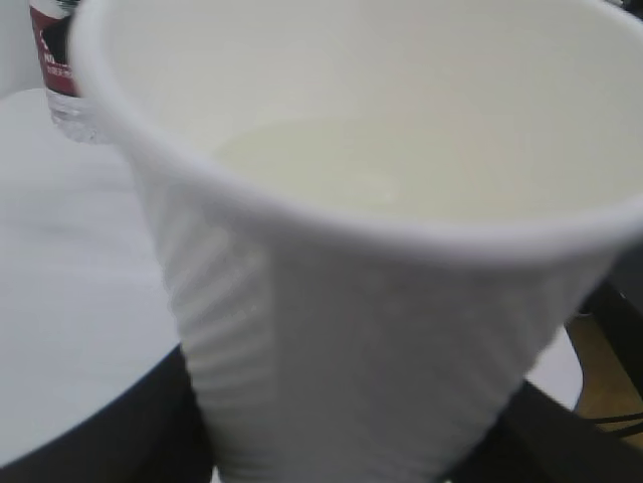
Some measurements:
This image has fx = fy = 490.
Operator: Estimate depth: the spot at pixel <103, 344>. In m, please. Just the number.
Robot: 0.303
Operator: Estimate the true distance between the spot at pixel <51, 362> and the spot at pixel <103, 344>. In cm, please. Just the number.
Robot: 2.9
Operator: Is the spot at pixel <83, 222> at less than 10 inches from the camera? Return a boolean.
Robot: False
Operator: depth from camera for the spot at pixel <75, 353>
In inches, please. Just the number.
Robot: 11.7
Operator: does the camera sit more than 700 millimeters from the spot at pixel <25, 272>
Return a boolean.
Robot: False
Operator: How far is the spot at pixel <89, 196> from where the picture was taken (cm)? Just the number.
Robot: 43.1
